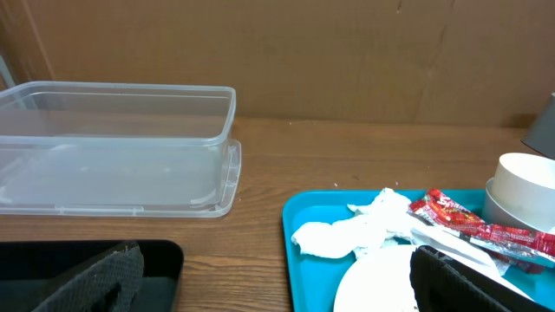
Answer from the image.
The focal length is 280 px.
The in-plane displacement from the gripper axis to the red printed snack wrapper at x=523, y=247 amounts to 24.8 centimeters to the right and 13.4 centimeters down.
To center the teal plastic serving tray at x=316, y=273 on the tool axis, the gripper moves 3.8 centimeters to the right and 15.6 centimeters down.
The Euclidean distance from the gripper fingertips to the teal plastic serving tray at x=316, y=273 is 20.7 centimeters.
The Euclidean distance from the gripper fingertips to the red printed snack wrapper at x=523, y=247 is 31.6 centimeters.
